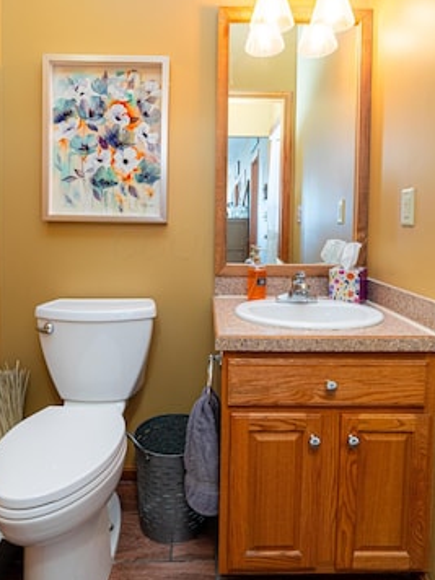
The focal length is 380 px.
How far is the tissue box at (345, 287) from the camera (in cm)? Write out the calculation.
Opposite edges: (328, 284), (368, 284)
True span ≈ 15.6 cm
Span in pixels = 368 - 328 = 40 px
Distance from the camera = focal length * true span / span in pixels = 380 * 15.6 / 40 = 148.2 cm
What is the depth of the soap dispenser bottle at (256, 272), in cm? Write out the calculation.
Opposite edges: (256, 245), (256, 300)
True span ≈ 21.8 cm
Span in pixels = 300 - 245 = 55 px
Distance from the camera = focal length * true span / span in pixels = 380 * 21.8 / 55 = 150.6 cm
